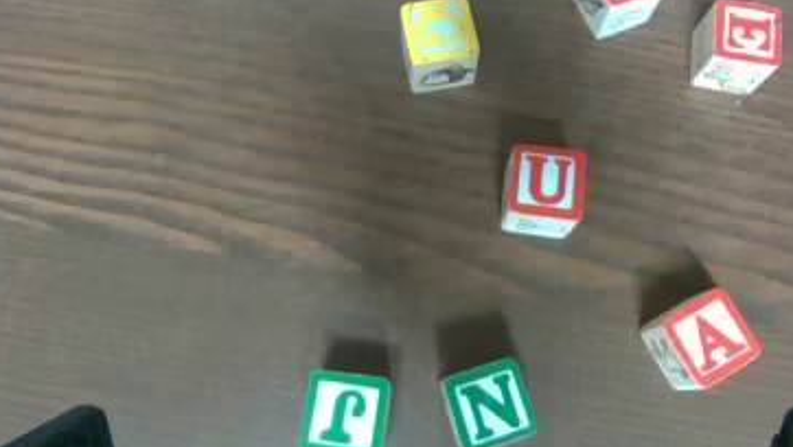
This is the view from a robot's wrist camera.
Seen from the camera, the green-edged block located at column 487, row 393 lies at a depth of 26.5 cm.
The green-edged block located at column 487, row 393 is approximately 2.9 cm in width.
